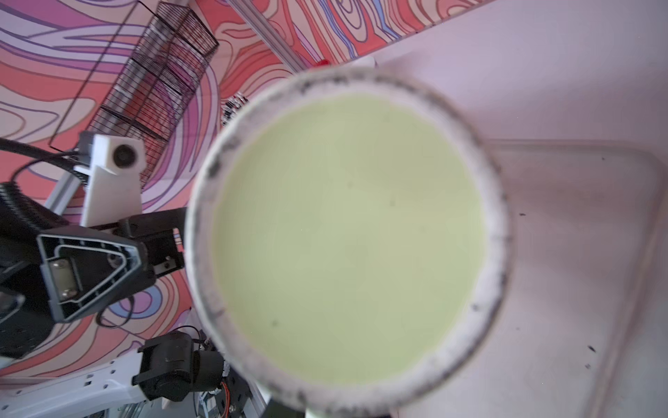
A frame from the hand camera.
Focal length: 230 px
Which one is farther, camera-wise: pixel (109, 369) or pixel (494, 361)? pixel (109, 369)
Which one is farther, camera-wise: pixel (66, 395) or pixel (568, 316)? pixel (66, 395)
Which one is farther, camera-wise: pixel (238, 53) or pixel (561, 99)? pixel (238, 53)
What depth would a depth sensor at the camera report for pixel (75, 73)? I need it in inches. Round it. 20
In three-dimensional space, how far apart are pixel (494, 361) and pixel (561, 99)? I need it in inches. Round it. 11
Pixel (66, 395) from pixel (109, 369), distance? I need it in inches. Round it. 2
